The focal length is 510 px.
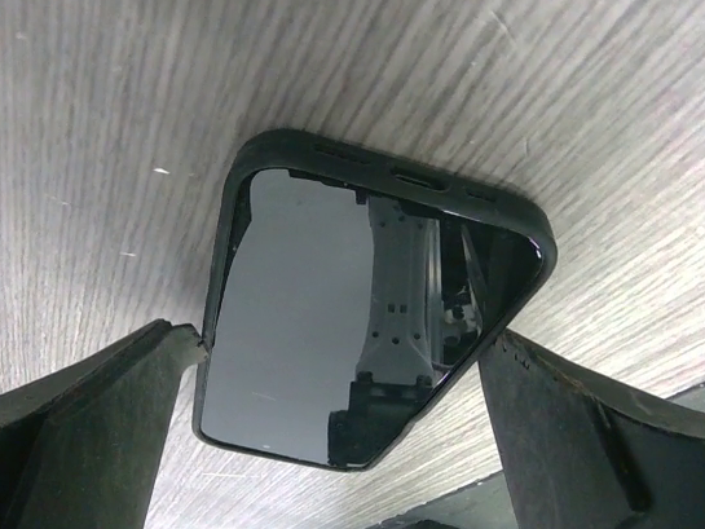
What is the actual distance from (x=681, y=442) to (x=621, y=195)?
0.208ft

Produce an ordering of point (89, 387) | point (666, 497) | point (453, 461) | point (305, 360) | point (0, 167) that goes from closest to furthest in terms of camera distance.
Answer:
point (666, 497), point (89, 387), point (0, 167), point (305, 360), point (453, 461)

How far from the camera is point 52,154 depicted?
0.380ft

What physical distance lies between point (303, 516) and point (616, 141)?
0.931ft

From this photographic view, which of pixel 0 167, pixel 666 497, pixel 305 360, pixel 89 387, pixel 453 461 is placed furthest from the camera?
pixel 453 461

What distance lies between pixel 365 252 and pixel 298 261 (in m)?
0.017

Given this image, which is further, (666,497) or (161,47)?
(161,47)

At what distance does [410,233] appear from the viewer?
0.113 meters

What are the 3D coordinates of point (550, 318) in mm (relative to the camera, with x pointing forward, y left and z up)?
(145, -56, -15)

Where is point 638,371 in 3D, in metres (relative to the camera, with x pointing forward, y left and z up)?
(0.160, -0.090, -0.034)

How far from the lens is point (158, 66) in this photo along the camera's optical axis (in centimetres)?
9.8

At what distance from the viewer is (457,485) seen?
0.246 m

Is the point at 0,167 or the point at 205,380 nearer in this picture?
the point at 0,167

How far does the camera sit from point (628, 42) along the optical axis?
87 millimetres

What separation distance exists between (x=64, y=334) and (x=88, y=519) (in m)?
0.103

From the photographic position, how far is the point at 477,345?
0.139 meters

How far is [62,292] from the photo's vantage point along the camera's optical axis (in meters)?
0.156

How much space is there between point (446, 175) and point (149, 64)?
0.064m

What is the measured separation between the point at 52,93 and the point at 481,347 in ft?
0.390

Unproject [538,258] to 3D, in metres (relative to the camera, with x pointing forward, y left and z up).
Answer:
(0.114, -0.042, 0.001)

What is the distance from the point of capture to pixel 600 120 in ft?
0.323

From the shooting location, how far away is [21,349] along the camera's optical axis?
0.609 ft

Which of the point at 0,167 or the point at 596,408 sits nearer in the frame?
the point at 596,408
